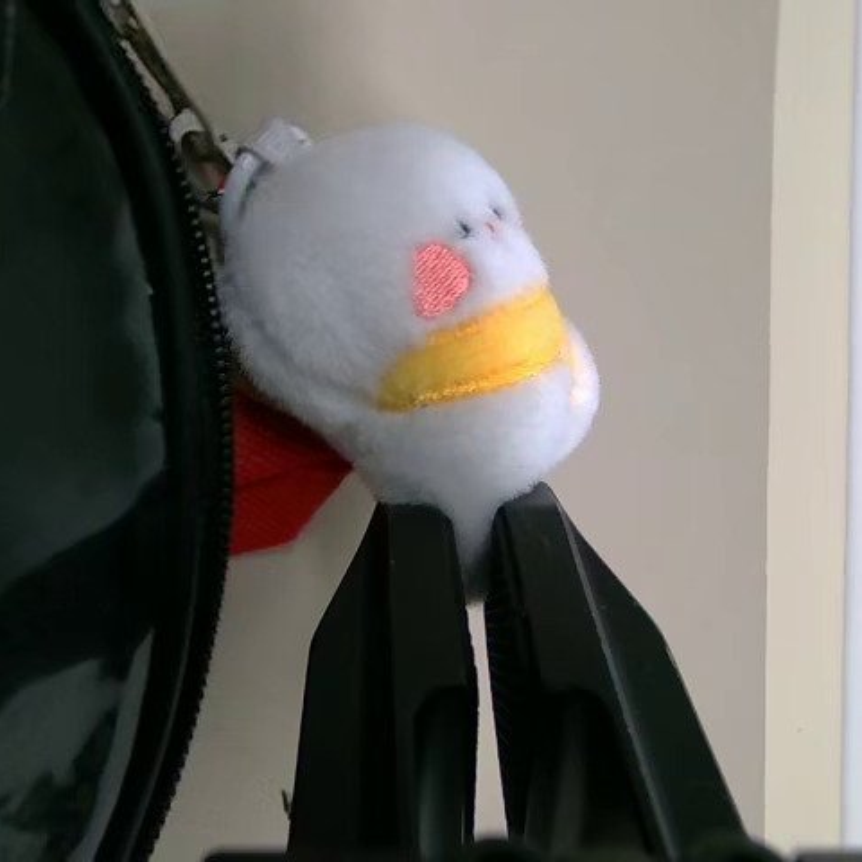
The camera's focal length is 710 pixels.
**Question:** Hey, how wide's the white pompom charm?
**Answer:** 0.037 metres

**Question:** The length of the white pompom charm is what?
**Answer:** 0.055 metres

**Question:** Tell me the distance between the camera and the white pompom charm.
**Answer:** 0.081 metres

